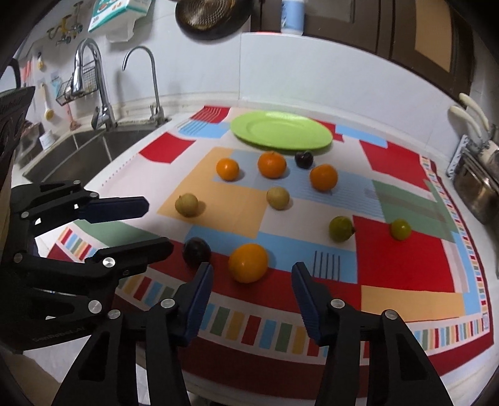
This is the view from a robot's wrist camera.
- Teleop here, how wide is the large orange so I can set the jaws? Measure in centimeters.
- 3.4 centimeters
- The large orange — depth? Measure in centimeters.
- 14.9 centimeters
- The dark plum or the lime-green plate, which one's closer?
- the dark plum
